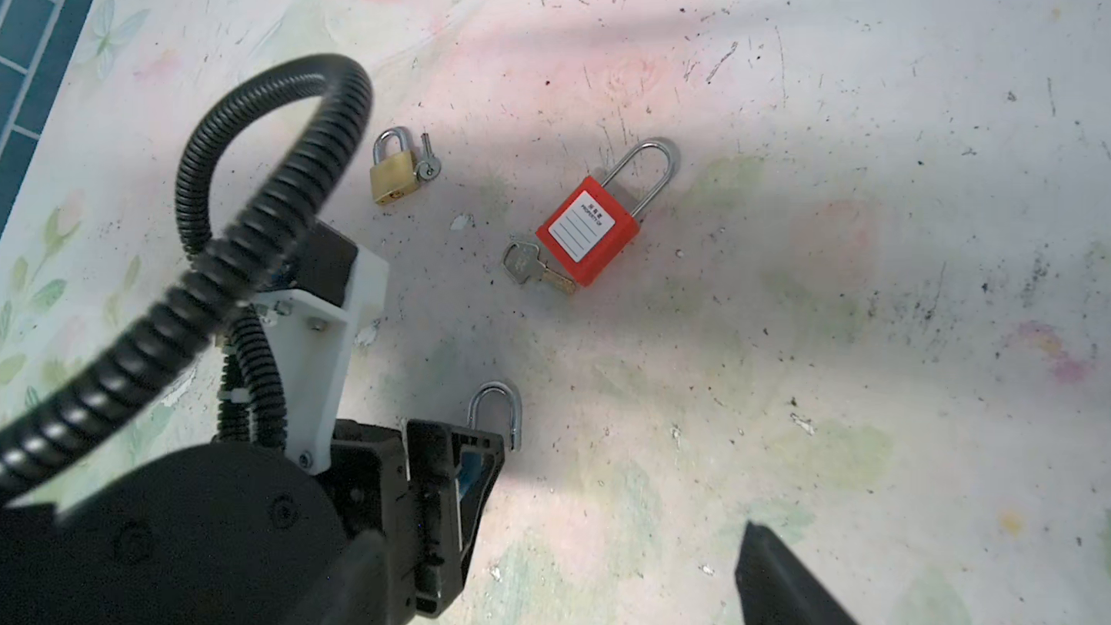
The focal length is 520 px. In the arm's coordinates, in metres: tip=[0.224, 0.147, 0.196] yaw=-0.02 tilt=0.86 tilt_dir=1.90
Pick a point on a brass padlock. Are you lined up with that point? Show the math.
Brass padlock: pixel (392, 172)
Where the gripper would land, going straight down: (689, 487)
Gap right in the image ≈ -0.186 m
Gap up in the image ≈ 0.190 m
Image right, in the arm's axes = (cos(yaw), sin(yaw)) = (cos(-0.02), sin(-0.02)) = (1.000, -0.020)
Image up, in the arm's axes = (-sin(yaw), cos(yaw)) = (0.020, 1.000)
Move = gap right × image right + gap up × image up = -0.186 × (1.000, -0.020) + 0.190 × (0.020, 1.000) = (-0.182, 0.194) m
New position = tip + move = (0.224, 0.147) + (-0.182, 0.194) = (0.042, 0.341) m
Distance to move = √((-0.182)² + 0.194²) = 0.266 m
Lined up (within 0.02 m)? 0.266 ≥ 0.02, so no
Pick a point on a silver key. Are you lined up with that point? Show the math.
Silver key: pixel (522, 260)
Where the gripper would land, going straight down: (689, 487)
Gap right in the image ≈ -0.089 m
Gap up in the image ≈ 0.120 m
Image right, in the arm's axes = (cos(yaw), sin(yaw)) = (cos(-0.02), sin(-0.02)) = (1.000, -0.020)
Image up, in the arm's axes = (-sin(yaw), cos(yaw)) = (0.020, 1.000)
Move = gap right × image right + gap up × image up = -0.089 × (1.000, -0.020) + 0.120 × (0.020, 1.000) = (-0.087, 0.122) m
New position = tip + move = (0.224, 0.147) + (-0.087, 0.122) = (0.137, 0.269) m
Distance to move = √((-0.087)² + 0.122²) = 0.150 m
Lined up (within 0.02 m)? 0.150 ≥ 0.02, so no
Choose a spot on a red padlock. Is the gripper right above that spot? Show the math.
Red padlock: pixel (591, 232)
Where the gripper would land, going straight down: (689, 487)
Gap right in the image ≈ -0.038 m
Gap up in the image ≈ 0.123 m
Image right, in the arm's axes = (cos(yaw), sin(yaw)) = (cos(-0.02), sin(-0.02)) = (1.000, -0.020)
Image up, in the arm's axes = (-sin(yaw), cos(yaw)) = (0.020, 1.000)
Move = gap right × image right + gap up × image up = -0.038 × (1.000, -0.020) + 0.123 × (0.020, 1.000) = (-0.036, 0.124) m
New position = tip + move = (0.224, 0.147) + (-0.036, 0.124) = (0.188, 0.271) m
Distance to move = √((-0.036)² + 0.124²) = 0.129 m
Lined up (within 0.02 m)? 0.129 ≥ 0.02, so no
